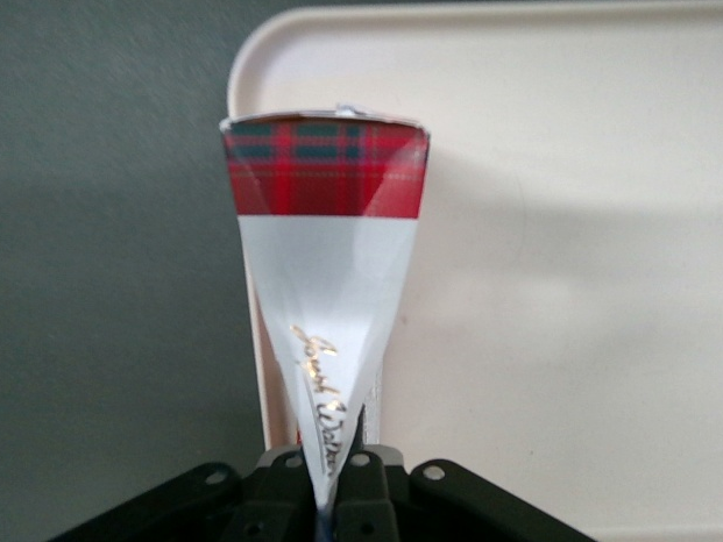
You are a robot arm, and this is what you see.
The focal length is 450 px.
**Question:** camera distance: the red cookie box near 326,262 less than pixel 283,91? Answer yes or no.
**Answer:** Yes.

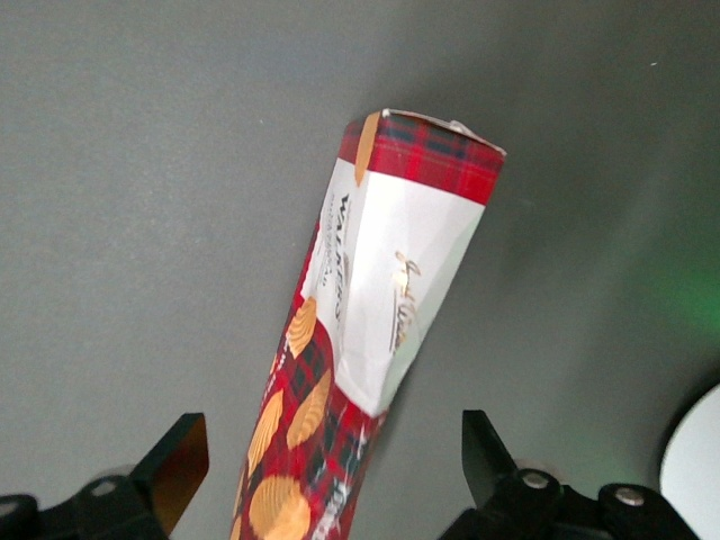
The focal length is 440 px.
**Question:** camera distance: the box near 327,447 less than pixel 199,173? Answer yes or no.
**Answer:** Yes.

